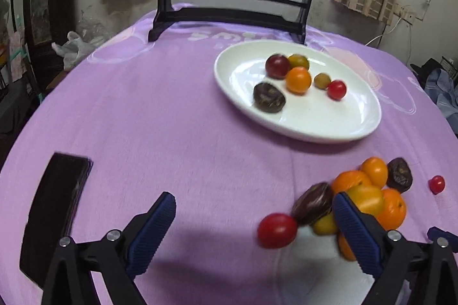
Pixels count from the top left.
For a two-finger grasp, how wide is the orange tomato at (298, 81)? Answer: 0.038 m
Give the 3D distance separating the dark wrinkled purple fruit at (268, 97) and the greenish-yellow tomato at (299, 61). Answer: 0.111 m
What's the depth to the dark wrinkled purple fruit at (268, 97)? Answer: 0.231 m
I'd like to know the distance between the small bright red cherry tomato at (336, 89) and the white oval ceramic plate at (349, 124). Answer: 0.058 m
